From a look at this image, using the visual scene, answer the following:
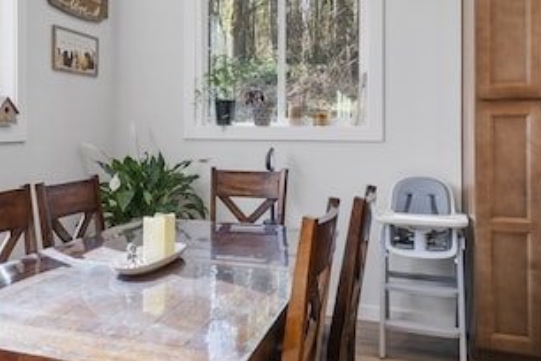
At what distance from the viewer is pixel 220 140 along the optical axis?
12.1 ft

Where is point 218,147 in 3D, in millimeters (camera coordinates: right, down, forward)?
(-374, -230, 3709)

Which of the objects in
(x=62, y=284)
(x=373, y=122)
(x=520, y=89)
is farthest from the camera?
(x=373, y=122)

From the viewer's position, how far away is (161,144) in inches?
150

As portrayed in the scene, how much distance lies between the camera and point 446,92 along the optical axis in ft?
10.9

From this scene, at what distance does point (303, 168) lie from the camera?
358 centimetres

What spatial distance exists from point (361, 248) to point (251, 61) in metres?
2.31

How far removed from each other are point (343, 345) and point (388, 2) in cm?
230

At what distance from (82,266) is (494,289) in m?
2.12

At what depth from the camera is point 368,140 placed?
3.45 m

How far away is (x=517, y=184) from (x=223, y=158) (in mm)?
1775

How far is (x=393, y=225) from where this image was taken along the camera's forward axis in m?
3.13

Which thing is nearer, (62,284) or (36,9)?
(62,284)

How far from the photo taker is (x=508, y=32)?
9.18 ft

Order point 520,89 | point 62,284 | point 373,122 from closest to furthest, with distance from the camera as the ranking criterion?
point 62,284
point 520,89
point 373,122

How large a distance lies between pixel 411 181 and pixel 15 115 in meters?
2.31

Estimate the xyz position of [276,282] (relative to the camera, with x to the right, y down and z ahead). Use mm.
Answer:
(10, 291, 1591)

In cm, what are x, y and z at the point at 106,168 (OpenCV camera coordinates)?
(-108, -8, 344)

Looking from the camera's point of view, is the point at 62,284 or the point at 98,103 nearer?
the point at 62,284

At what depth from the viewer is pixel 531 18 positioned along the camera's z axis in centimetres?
276

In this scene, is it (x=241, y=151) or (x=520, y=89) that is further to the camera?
(x=241, y=151)

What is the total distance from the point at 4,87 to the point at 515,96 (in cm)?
268

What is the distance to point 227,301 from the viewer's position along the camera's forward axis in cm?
140
